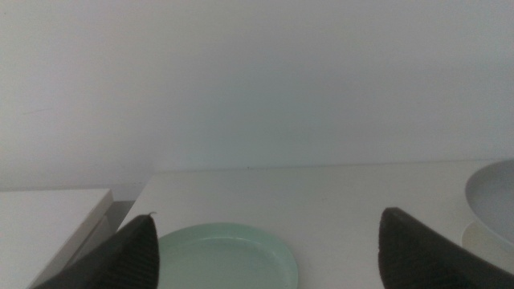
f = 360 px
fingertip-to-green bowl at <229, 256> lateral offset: left by 1.4 inches
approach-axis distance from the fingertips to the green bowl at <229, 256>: 9.7 inches
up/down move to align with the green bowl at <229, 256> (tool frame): down by 8.1 inches
